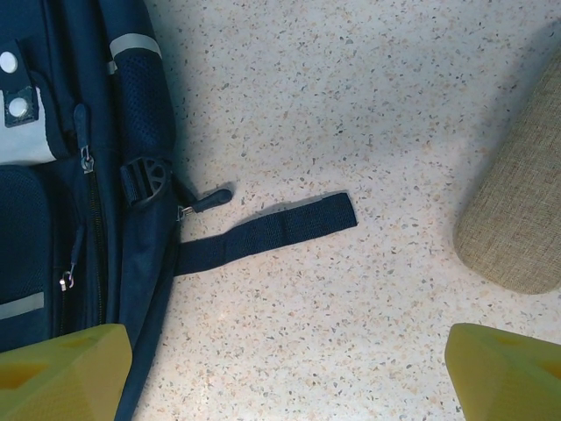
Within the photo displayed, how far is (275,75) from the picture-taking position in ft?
0.869

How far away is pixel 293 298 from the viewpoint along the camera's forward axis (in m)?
0.238

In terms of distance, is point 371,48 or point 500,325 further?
point 371,48

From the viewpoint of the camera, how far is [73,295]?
216mm

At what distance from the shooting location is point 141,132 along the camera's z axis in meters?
0.228

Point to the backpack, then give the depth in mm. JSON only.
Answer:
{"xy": [53, 175], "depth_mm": 239}

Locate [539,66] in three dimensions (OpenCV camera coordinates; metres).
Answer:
(0.162, -0.093, 0.213)

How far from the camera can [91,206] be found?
221 mm

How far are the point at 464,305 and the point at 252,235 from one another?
0.144m

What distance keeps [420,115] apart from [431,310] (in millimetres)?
128

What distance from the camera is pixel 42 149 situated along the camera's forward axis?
241mm

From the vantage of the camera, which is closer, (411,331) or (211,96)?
(411,331)

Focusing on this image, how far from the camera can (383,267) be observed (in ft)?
0.735

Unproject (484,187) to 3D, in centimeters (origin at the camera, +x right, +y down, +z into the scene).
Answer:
(11.2, -1.5, 18.8)

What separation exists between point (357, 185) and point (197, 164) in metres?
0.126

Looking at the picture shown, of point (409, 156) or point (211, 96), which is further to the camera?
point (211, 96)

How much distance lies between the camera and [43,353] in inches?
2.89

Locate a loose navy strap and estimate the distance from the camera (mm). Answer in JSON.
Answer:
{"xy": [272, 230], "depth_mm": 246}

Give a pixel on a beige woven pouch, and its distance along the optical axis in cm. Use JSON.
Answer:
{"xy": [517, 202], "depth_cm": 17.8}

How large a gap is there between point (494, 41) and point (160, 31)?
26.5 centimetres
